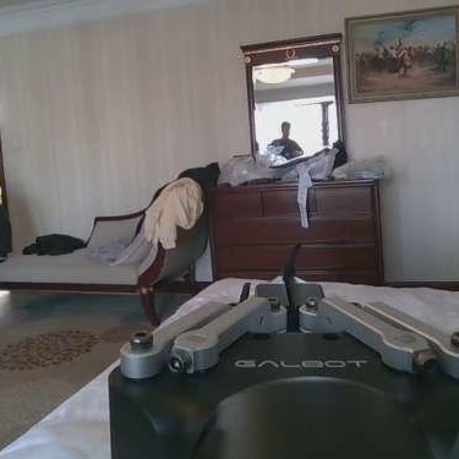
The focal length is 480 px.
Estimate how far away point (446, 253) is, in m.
3.41
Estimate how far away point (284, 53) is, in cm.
354.8
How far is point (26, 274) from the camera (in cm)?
349.1
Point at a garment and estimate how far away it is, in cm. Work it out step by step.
Pixel: (178, 207)
Opposite edges: (152, 241), (196, 182)
Span in pixels = √((196 - 152)² + (241 - 182)²) = 74 px
Actual span ≈ 47.7 cm
Depth = focal length × actual span / span in pixels = 480 × 47.7 / 74 = 309.4 cm
